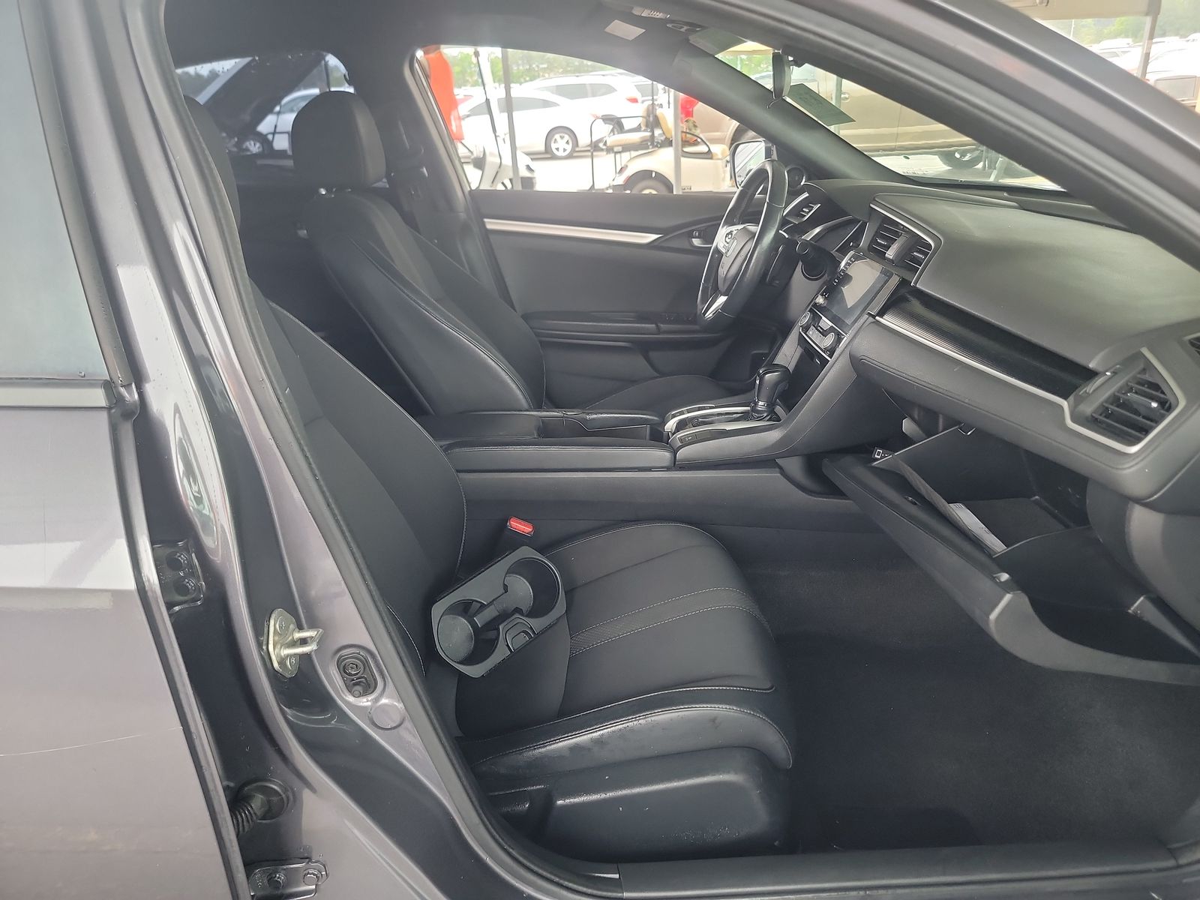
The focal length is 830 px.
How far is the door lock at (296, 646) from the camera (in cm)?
67.1
